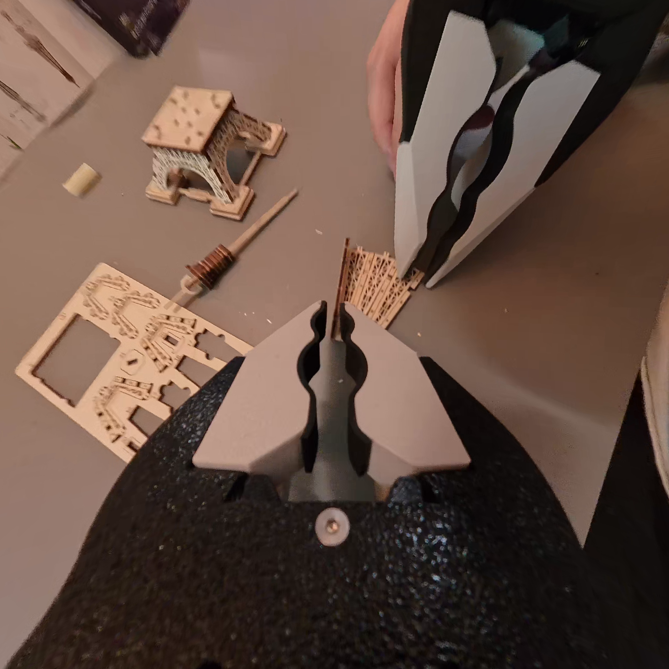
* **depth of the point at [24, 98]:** 9 inches.
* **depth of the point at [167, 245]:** 8 inches.
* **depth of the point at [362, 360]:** 4 inches.
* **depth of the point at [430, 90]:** 4 inches.
